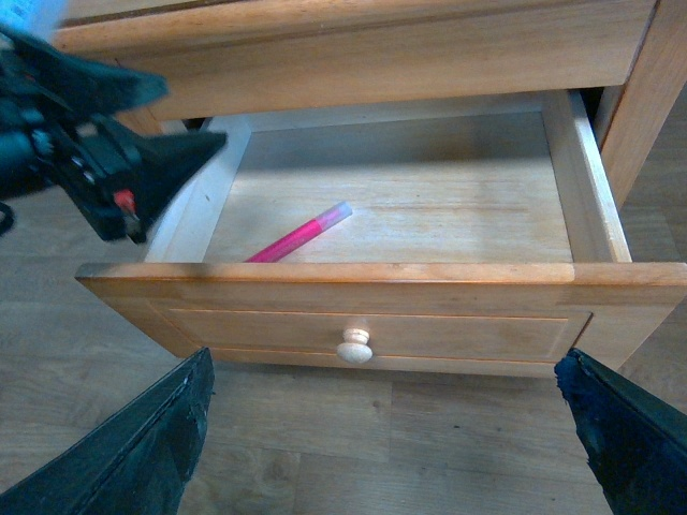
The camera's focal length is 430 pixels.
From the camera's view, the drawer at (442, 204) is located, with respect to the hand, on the right.
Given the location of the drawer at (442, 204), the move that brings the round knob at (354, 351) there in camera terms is 9 cm to the right, 12 cm up and 11 cm forward.
